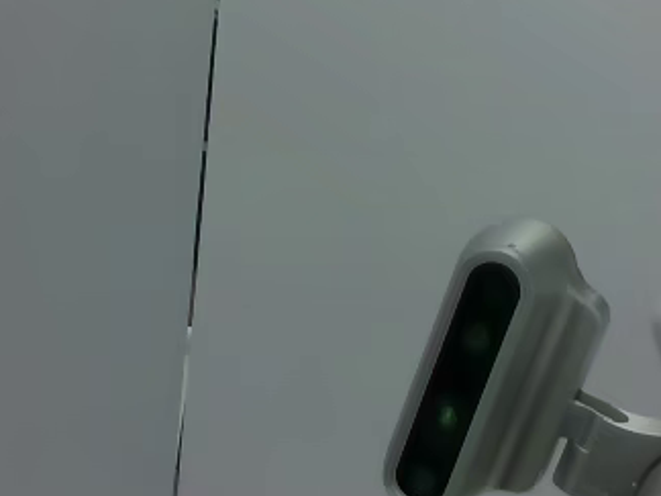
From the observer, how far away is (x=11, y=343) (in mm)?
640

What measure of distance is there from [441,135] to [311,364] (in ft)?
0.572

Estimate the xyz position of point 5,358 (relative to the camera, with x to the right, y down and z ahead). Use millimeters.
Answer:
(-168, 57, 634)

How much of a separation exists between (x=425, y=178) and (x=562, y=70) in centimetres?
11.0

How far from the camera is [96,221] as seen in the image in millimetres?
722

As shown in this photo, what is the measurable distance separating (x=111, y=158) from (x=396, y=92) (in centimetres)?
20.9

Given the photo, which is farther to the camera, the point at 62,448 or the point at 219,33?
the point at 219,33

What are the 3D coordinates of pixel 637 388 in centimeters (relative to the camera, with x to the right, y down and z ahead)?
(18.4, 8.5, 77.7)

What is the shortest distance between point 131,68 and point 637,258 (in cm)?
33.2

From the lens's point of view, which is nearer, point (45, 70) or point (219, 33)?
point (45, 70)

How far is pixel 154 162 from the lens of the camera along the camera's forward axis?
0.792 meters

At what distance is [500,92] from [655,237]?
0.134m

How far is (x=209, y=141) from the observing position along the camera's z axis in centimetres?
86.7

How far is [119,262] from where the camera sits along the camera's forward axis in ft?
2.470

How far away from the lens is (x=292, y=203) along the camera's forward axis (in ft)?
2.778

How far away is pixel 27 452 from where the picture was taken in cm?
66.0

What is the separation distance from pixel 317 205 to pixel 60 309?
0.725 ft

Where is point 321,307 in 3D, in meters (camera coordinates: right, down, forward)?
(-0.006, 0.040, 0.833)

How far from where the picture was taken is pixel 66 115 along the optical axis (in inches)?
26.93

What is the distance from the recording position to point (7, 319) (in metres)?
0.635
